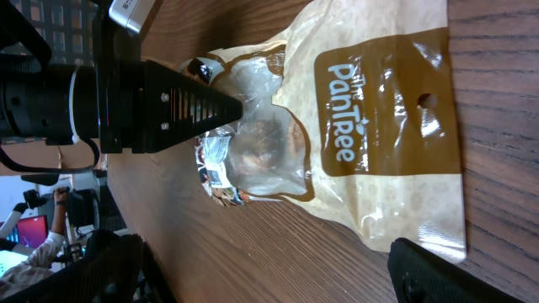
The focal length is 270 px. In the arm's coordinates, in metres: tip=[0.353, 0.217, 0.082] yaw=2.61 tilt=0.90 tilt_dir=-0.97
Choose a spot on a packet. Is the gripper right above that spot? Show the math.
Packet: at (349, 72)
Spot straight below the gripper: (380, 206)
Error right in the image ~ -0.018 m
Error up in the image ~ 0.074 m
Image right, in the arm's axes = (cos(yaw), sin(yaw)) = (cos(2.61), sin(2.61)) = (-0.862, 0.507)
Image up, in the arm's axes = (-sin(yaw), cos(yaw)) = (-0.507, -0.862)
Move = error right * image right + error up * image up = -0.018 * (-0.862, 0.507) + 0.074 * (-0.507, -0.862) = (-0.022, -0.073) m
Target = tip + move = (0.353, 0.217) + (-0.022, -0.073) = (0.331, 0.144) m
Distance to move = sqrt((-0.022)**2 + (-0.073)**2) = 0.076 m
Lined up (within 0.02 m)? 0.076 >= 0.02, so no
